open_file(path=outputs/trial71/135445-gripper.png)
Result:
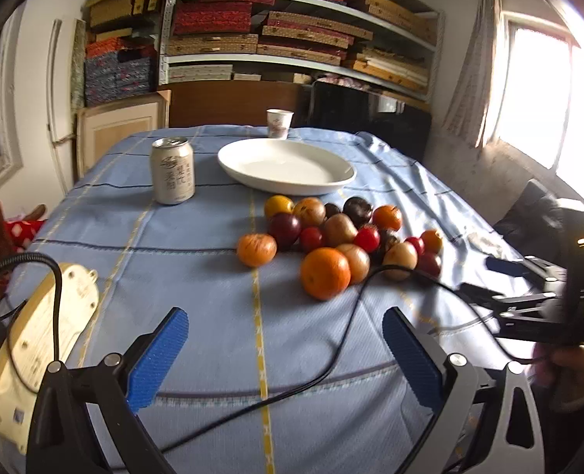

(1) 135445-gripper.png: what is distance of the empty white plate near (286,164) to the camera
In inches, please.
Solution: About 19.2 inches
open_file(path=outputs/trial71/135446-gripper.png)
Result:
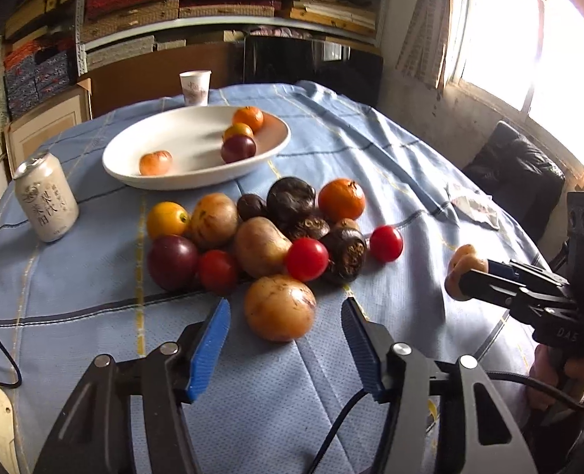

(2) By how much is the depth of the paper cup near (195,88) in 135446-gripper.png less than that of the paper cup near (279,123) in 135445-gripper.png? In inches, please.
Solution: 7.6 inches
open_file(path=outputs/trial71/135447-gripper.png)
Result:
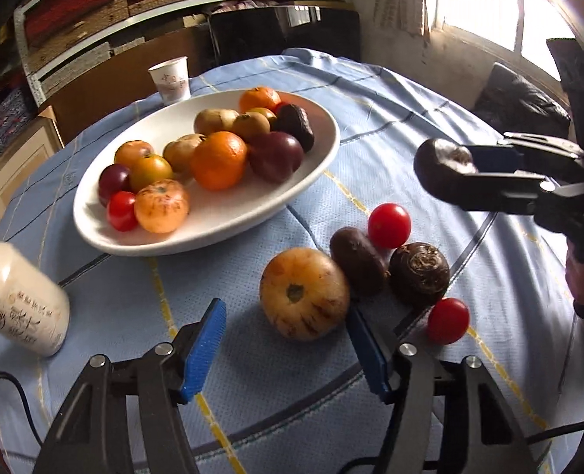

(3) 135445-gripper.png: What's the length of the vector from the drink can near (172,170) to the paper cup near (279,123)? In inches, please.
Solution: About 16.5 inches
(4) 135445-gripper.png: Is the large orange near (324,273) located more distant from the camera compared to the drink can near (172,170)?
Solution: No
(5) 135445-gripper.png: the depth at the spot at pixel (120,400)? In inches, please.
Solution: About 1.6 inches
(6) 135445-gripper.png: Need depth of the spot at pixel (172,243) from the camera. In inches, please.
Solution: About 10.1 inches
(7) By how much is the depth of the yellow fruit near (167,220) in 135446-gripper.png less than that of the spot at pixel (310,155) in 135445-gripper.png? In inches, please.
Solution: 14.0 inches
